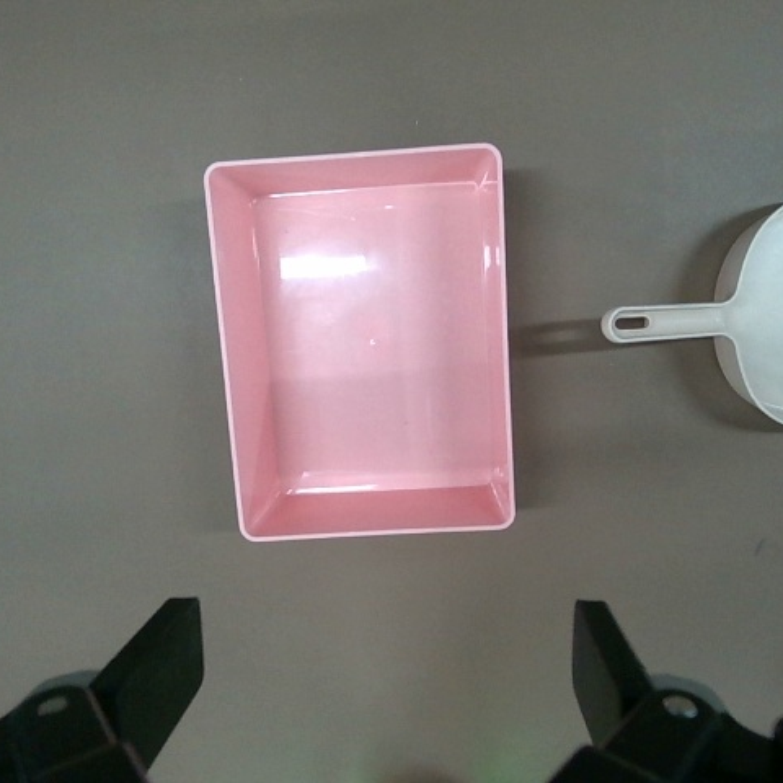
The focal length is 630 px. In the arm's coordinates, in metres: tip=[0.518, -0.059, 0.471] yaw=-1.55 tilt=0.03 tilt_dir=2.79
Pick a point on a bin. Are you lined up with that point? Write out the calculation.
Bin: pixel (235, 327)
Going straight down, the gripper lands at: (422, 408)
Error right in the image ≈ -0.160 m
Error up in the image ≈ 0.084 m
Image right, in the arm's axes = (cos(yaw), sin(yaw)) = (cos(-1.55), sin(-1.55)) = (0.021, -1.000)
Image up, in the arm's axes = (-sin(yaw), cos(yaw)) = (1.000, 0.021)
Move = error right * image right + error up * image up = -0.160 * (0.021, -1.000) + 0.084 * (1.000, 0.021) = (0.081, 0.162) m
Target = tip + move = (0.518, -0.059) + (0.081, 0.162) = (0.599, 0.103) m
Distance to move = sqrt(0.081^2 + 0.162^2) = 0.181 m
Lined up (within 0.02 m)? 0.181 >= 0.02, so no
